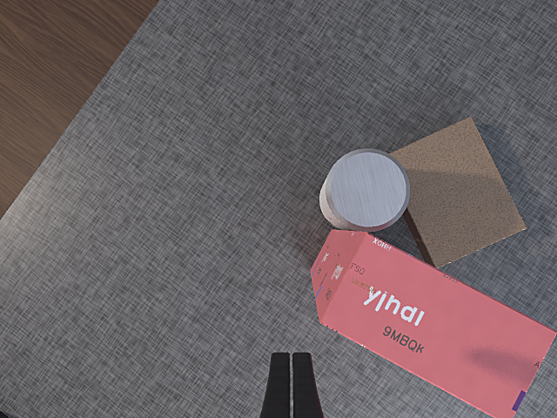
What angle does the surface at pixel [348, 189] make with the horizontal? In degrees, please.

0

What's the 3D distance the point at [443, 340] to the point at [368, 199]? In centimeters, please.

14.3

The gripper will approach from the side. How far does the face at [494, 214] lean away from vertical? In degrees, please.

90

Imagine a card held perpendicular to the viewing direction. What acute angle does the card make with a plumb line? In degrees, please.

86

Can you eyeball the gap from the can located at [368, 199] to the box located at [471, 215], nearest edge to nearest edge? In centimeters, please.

1.0

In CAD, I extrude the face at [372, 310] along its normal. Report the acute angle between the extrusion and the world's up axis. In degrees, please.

0

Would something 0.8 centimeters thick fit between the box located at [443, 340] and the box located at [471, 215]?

yes

